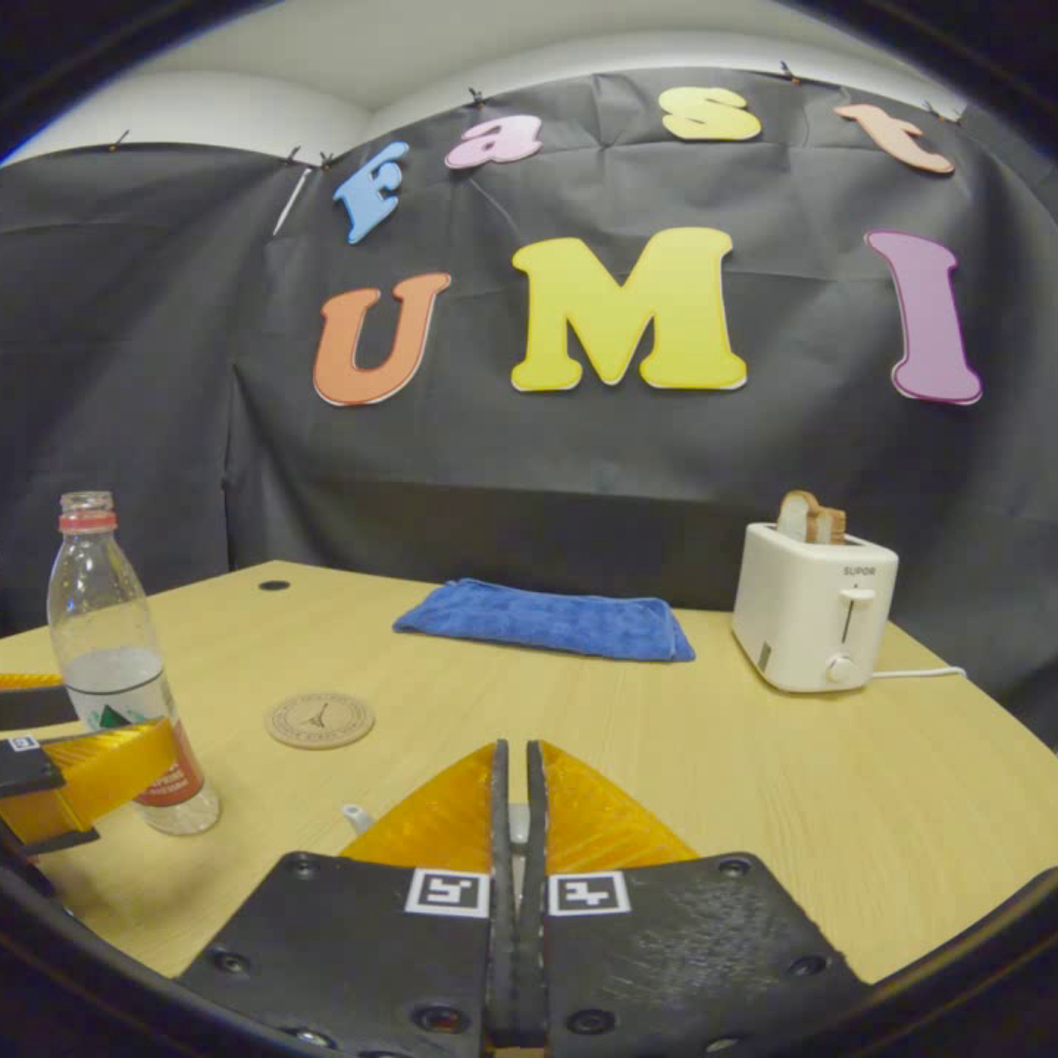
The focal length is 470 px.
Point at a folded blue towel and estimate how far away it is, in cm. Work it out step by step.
Location: (542, 617)
Edges: (415, 606), (683, 634)
Apparent size = √((683 - 415)² + (634 - 606)²) = 269 px
Actual size ≈ 35.7 cm
Depth = focal length · actual size / apparent size = 470 · 35.7 / 269 = 62.4 cm
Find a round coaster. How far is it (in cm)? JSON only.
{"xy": [319, 719], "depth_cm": 34.1}
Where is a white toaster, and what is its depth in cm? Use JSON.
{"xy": [814, 606], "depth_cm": 37.1}
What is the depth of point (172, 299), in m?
0.752
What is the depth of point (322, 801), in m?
0.241
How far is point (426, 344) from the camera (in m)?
0.765
